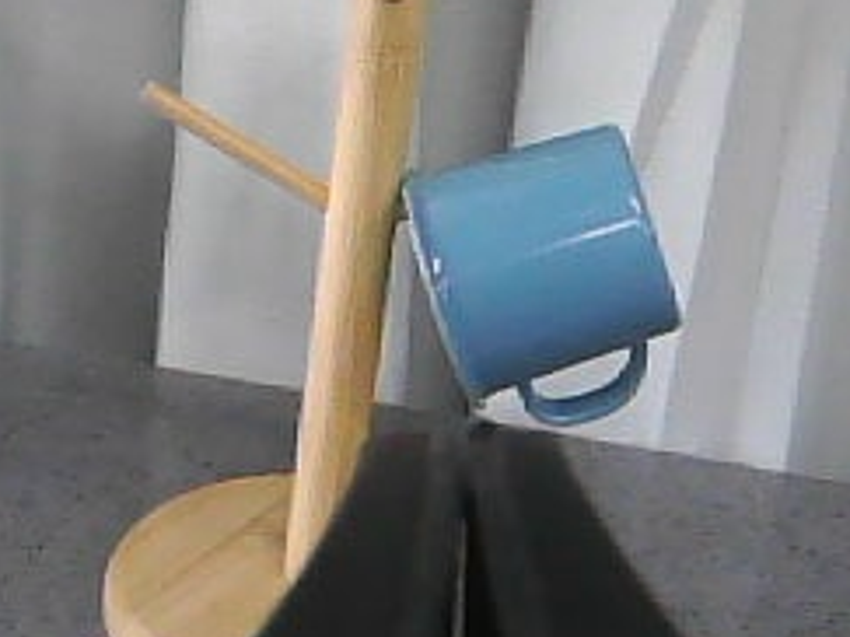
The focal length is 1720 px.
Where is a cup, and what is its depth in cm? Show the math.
Position in the image: (533, 236)
Opposite edges: (438, 317), (659, 249)
Size in the image = √((659 − 438)² + (317 − 249)²) = 231 px
Physical size ≈ 6.7 cm
Depth = focal length × physical size ÷ size in the image = 1720 × 6.7 ÷ 231 = 49.9 cm
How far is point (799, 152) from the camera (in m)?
0.662
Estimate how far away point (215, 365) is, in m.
0.715
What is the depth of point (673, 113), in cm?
64.9
